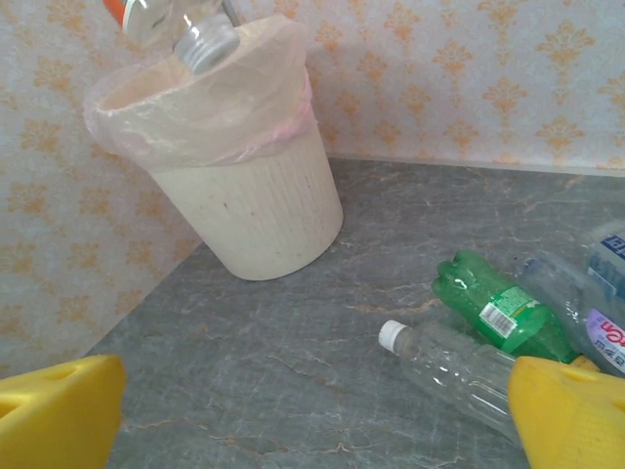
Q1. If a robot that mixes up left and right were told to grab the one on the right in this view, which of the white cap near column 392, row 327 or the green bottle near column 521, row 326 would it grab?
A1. the white cap

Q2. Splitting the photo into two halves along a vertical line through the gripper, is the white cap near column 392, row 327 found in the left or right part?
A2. right

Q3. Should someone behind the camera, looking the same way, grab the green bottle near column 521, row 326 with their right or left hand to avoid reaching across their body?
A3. right

